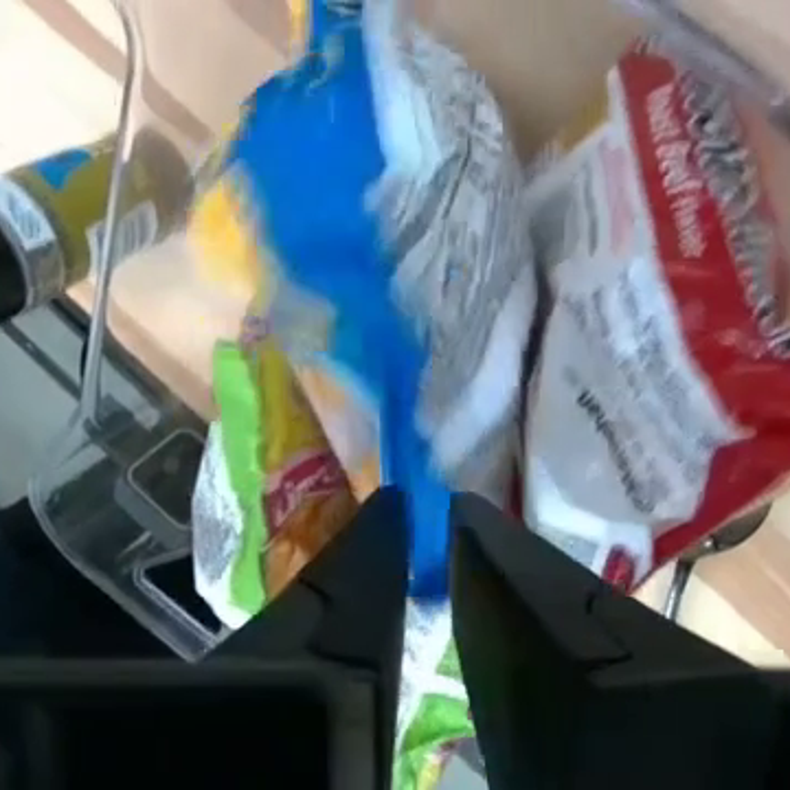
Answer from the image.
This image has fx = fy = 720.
| wrist-cam vertical offset from the gripper axis to the red ramen packet seen at (692, 374) | up by 21 millimetres |
| the red ramen packet seen at (692, 374) left-right relation to gripper | right |
| forward distance from the gripper tips along the tool axis to the red ramen packet seen at (692, 374) | 8 millimetres |
